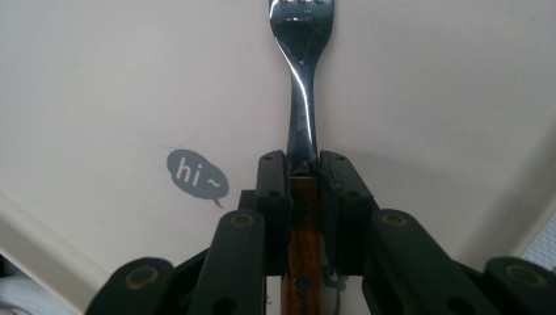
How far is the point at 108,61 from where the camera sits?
138 mm

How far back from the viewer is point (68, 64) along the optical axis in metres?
0.143

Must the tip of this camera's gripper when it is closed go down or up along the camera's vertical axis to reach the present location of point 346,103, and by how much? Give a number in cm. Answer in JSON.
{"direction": "up", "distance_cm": 2.8}

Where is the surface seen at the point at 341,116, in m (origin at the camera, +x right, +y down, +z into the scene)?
(0.026, -0.016, 0.114)

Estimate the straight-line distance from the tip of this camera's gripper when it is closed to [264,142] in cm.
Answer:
2.2

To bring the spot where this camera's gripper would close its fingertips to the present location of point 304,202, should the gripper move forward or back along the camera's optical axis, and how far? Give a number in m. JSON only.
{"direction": "back", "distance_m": 0.021}

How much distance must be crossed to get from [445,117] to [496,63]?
0.080 ft

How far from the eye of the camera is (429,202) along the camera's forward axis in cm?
10.9

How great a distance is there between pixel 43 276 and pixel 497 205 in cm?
20.4

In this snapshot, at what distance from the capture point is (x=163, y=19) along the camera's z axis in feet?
0.424

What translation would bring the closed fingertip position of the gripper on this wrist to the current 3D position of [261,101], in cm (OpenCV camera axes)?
(-1.6, -3.0, 0.9)

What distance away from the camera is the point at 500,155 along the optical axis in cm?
10.2

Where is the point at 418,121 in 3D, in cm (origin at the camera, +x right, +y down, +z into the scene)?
(5.4, -1.4, 10.8)

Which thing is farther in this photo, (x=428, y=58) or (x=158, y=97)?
(x=158, y=97)

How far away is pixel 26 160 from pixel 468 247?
0.708ft

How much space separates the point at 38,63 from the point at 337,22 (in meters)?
0.153

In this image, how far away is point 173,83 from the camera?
0.427ft

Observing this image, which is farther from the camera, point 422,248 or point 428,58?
point 428,58

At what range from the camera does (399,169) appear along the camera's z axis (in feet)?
0.362

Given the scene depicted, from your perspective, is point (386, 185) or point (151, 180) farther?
point (151, 180)

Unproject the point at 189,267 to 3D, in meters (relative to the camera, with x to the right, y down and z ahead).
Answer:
(-0.020, 0.024, 0.063)

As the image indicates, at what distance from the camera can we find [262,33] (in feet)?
0.390

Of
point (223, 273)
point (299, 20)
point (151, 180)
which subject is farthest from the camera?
point (151, 180)

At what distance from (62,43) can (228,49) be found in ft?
0.300

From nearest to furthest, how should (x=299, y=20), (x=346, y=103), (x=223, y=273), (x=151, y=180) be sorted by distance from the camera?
(x=223, y=273)
(x=299, y=20)
(x=346, y=103)
(x=151, y=180)

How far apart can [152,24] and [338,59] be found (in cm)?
8.7

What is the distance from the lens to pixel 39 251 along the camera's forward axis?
0.148 meters
